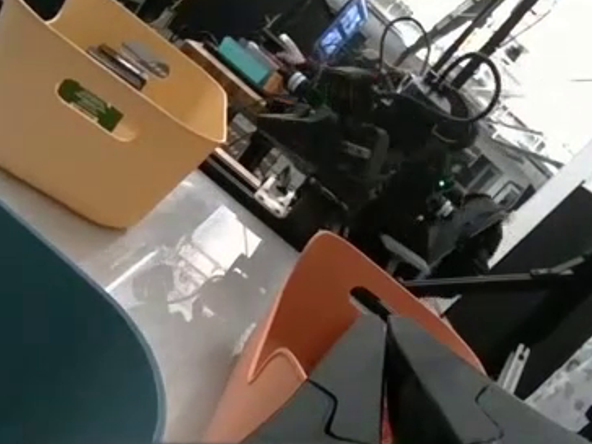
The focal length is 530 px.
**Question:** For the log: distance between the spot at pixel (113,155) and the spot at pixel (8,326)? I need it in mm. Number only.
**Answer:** 238

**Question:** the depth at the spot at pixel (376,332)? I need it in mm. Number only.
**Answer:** 93

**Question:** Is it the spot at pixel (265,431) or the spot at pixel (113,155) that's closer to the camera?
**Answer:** spot at pixel (265,431)

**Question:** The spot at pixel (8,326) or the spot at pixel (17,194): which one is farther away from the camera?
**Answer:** spot at pixel (17,194)

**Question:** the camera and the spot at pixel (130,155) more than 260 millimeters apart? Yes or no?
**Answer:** yes

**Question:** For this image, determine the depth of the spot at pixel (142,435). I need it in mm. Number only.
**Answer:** 166

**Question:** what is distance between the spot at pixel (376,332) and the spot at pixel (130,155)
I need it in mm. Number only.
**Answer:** 367

